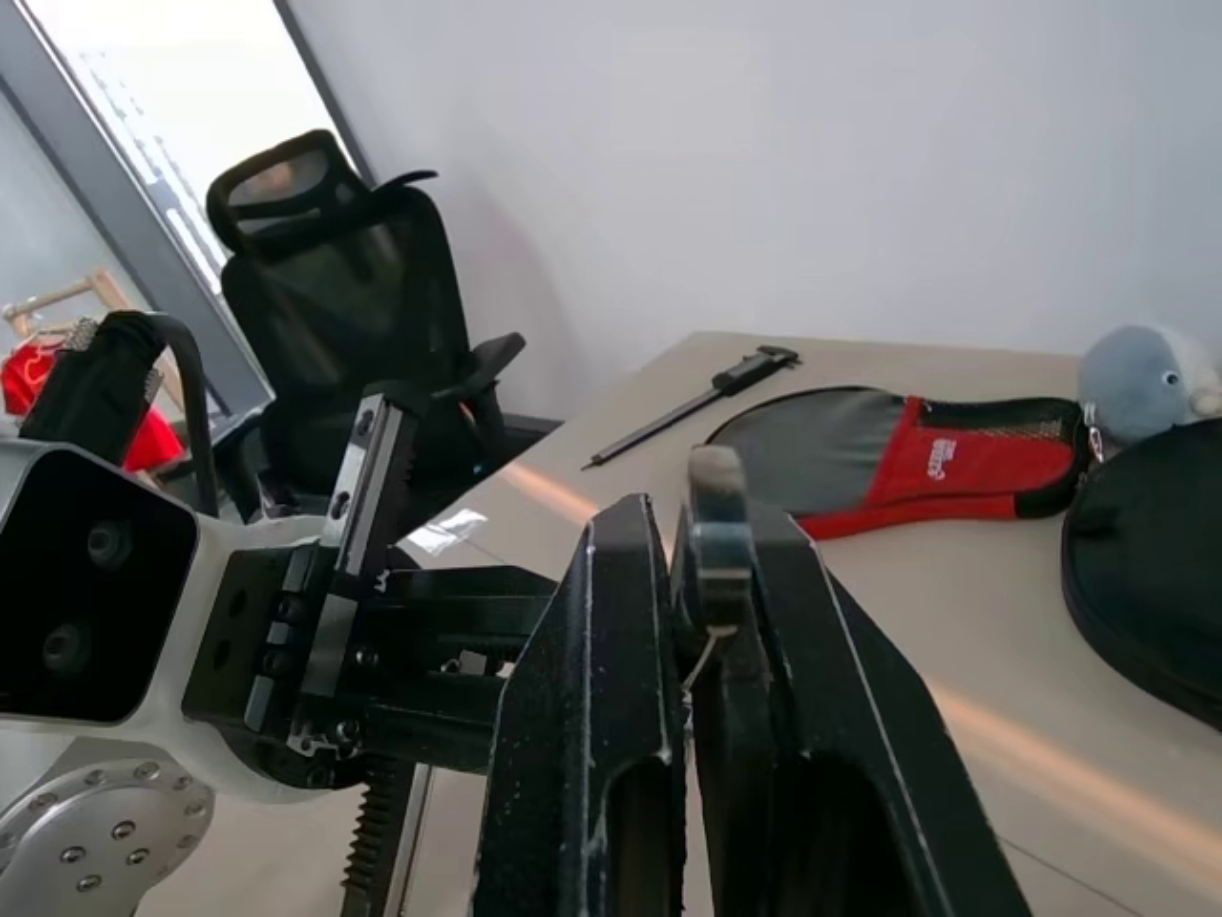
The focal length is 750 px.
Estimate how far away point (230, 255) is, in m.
1.33
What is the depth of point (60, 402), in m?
0.16
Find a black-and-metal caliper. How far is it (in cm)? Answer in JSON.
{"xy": [695, 400], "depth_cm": 73.9}
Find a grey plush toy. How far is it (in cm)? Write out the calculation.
Position in the image: (1146, 373)
Edges: (1128, 324), (1163, 430)
Size in the image = √((1163 − 1128)² + (430 − 324)²) = 112 px
Physical size ≈ 6.7 cm
Depth = focal length × physical size ÷ size in the image = 750 × 6.7 ÷ 112 = 44.9 cm
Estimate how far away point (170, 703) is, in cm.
15.6
